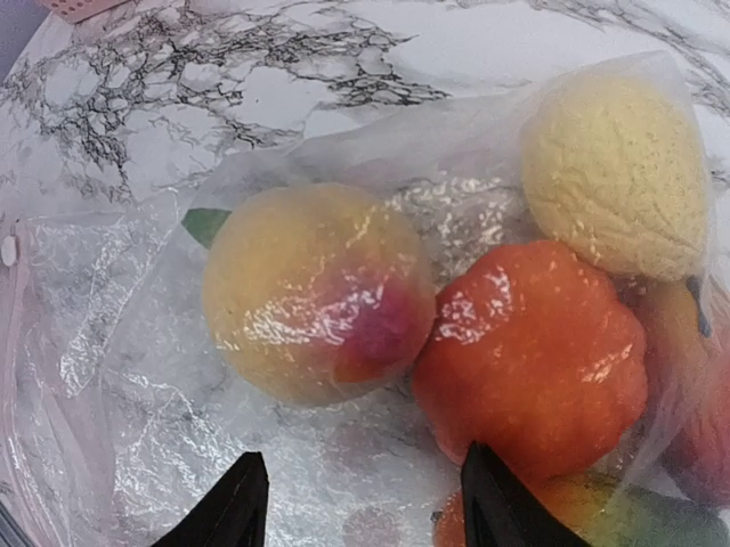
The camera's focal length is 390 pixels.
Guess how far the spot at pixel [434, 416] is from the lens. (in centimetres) around 11.4 centimetres
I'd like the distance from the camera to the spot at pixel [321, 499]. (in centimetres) around 15.6 centimetres
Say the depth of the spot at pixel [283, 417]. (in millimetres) around 167 millimetres
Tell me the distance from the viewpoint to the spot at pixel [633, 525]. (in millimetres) around 82 millimetres
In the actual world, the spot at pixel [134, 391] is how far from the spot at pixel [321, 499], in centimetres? around 11.6 centimetres
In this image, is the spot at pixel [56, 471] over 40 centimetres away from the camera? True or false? false
